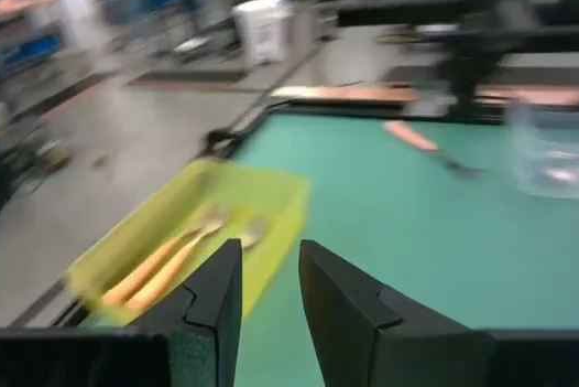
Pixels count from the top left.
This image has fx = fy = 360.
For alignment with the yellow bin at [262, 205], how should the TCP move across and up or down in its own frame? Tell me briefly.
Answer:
Move the gripper 0.022 m right and 0.135 m down.
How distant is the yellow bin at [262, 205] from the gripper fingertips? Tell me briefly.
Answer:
It's 0.396 m.
